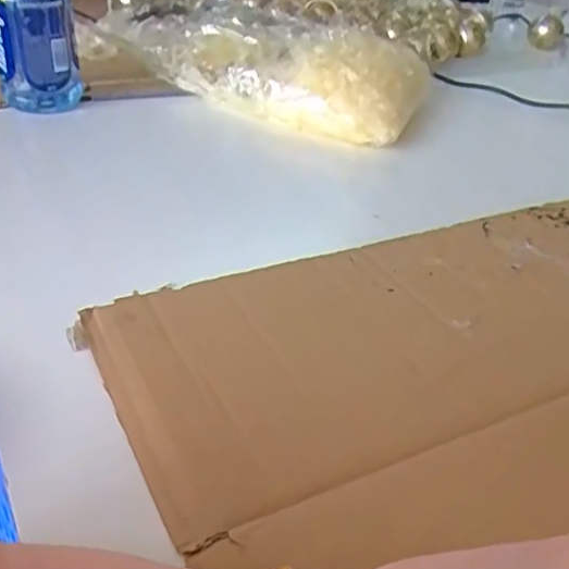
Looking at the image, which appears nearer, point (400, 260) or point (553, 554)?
point (553, 554)

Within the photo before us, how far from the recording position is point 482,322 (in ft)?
1.479

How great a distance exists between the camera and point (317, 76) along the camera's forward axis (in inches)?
27.88

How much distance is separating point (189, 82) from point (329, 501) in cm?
61.6

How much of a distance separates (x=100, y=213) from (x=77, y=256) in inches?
4.06

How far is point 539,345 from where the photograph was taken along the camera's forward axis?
0.435m

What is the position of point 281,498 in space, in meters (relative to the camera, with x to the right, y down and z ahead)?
(-0.002, 0.106, 0.324)

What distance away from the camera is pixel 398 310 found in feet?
1.504

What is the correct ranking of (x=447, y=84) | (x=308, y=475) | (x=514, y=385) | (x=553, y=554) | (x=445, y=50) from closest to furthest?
1. (x=553, y=554)
2. (x=308, y=475)
3. (x=514, y=385)
4. (x=447, y=84)
5. (x=445, y=50)

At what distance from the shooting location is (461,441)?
1.191ft

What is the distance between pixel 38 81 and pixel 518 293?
0.557m

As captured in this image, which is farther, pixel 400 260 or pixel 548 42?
pixel 548 42

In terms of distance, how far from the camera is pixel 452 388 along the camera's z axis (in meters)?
0.394

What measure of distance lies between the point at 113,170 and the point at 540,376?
2.164 ft

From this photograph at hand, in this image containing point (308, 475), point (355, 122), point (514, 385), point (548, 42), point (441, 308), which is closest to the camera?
point (308, 475)

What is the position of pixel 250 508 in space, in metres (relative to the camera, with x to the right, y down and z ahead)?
(-0.016, 0.109, 0.318)

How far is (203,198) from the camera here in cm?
94.4

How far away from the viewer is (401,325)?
17.50 inches

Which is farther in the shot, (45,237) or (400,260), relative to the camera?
(45,237)

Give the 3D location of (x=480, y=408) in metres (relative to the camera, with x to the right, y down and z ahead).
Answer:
(0.114, 0.072, 0.382)

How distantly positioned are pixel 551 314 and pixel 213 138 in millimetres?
500

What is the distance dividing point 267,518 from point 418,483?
0.081 meters

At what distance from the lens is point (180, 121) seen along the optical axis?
31.80 inches
